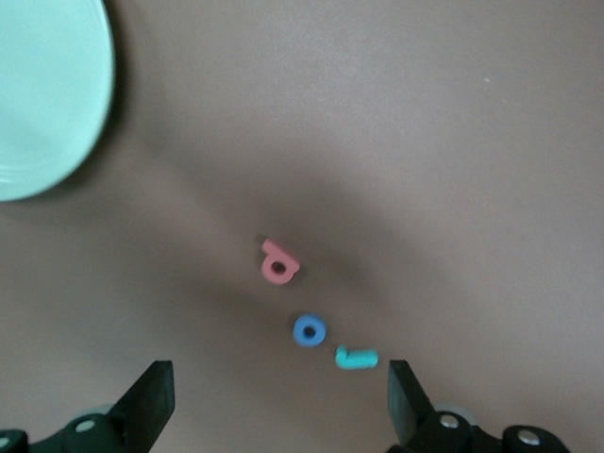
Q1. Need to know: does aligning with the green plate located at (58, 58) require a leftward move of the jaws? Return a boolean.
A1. true

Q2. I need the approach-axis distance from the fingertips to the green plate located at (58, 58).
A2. Approx. 9.6 cm.

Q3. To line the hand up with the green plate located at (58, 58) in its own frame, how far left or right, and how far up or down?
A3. Left: 15.7 cm and up: 17.0 cm.

